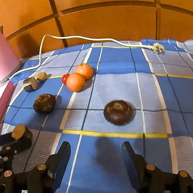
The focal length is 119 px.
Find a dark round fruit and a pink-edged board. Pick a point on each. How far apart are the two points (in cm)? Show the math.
Dark round fruit: at (117, 112), depth ~ 16.7 cm
Pink-edged board: at (5, 97), depth ~ 25.8 cm
Difference across the image ~ 28.4 cm
Depth difference = 25.8 - 16.7 = 9.1 cm
Total distance = sqrt(difference across the image**2 + depth difference**2) = sqrt(28.4**2 + 9.1**2) = 29.8 cm
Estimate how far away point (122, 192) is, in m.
0.12
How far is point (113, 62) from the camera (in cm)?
28.6
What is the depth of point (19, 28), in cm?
36.3
